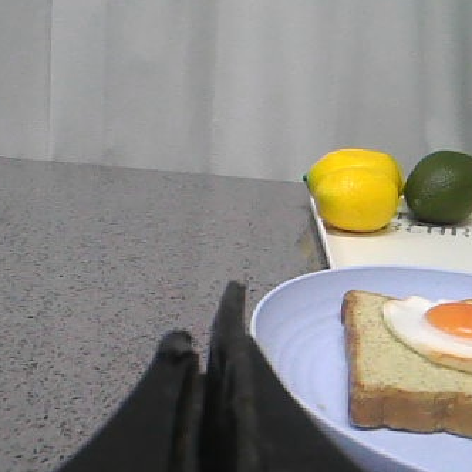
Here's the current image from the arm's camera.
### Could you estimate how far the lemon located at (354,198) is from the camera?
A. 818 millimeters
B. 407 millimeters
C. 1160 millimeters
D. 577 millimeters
D

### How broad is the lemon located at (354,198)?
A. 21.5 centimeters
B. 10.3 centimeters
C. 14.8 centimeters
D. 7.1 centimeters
D

